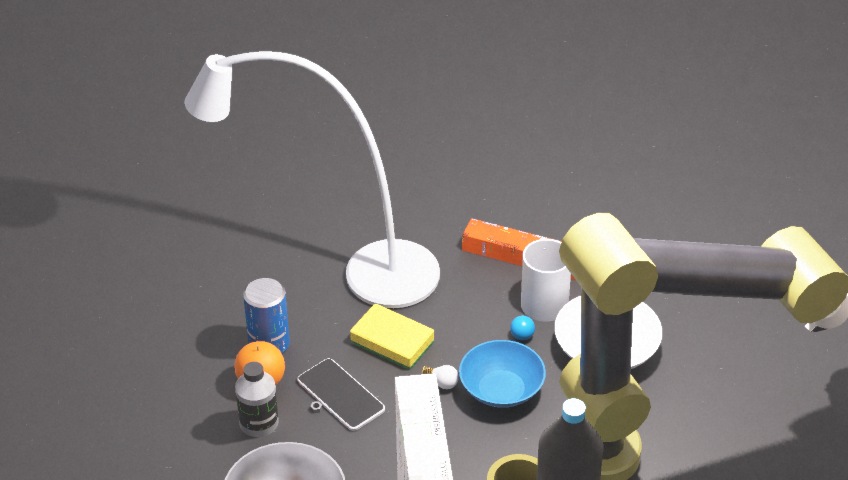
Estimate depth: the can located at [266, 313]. 2.76 m
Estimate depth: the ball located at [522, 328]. 2.83 m
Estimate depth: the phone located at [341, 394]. 2.77 m
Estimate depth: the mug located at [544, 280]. 2.83 m
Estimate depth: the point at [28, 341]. 2.86 m
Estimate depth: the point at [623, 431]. 2.58 m
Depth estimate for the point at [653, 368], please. 2.81 m
